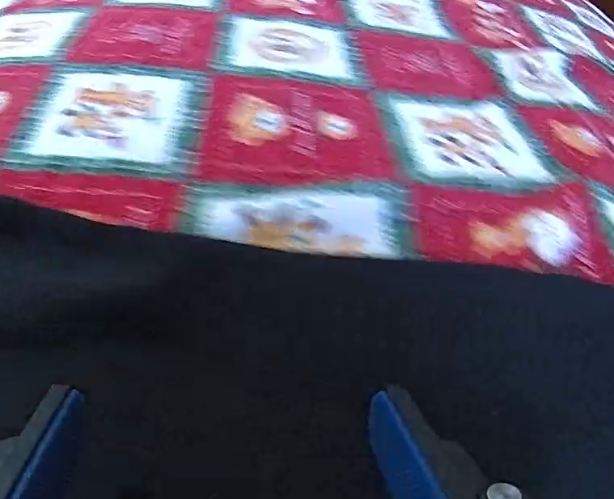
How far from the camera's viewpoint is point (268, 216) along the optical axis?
199 mm

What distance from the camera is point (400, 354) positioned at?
15.0cm

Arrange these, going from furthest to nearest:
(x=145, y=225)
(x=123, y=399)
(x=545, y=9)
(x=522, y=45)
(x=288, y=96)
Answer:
(x=545, y=9) → (x=522, y=45) → (x=288, y=96) → (x=145, y=225) → (x=123, y=399)

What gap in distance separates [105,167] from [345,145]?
4.52 inches

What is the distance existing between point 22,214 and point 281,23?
9.81 inches

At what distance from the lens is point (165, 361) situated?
0.142 meters

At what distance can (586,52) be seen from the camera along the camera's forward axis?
410 millimetres

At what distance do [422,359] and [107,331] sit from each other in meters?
0.099

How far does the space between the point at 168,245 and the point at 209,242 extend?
0.046ft

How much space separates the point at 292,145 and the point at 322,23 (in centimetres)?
16.6

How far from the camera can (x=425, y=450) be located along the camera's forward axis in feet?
0.285

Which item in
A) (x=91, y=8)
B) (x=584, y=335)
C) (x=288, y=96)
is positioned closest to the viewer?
(x=584, y=335)

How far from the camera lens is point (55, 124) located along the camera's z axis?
226 mm

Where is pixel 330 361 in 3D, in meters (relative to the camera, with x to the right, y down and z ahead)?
(0.008, 0.033, 0.147)

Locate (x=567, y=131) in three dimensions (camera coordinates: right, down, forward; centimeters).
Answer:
(16.5, -7.2, 27.4)

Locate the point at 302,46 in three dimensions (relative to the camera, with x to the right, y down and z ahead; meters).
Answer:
(0.000, -0.136, 0.314)

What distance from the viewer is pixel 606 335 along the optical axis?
158mm

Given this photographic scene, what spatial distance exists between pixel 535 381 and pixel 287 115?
0.584 feet

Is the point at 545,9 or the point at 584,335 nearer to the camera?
the point at 584,335

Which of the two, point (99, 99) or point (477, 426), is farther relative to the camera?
point (99, 99)

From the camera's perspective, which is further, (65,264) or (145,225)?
(145,225)

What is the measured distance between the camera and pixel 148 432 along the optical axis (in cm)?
12.7

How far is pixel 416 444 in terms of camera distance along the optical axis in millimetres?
89
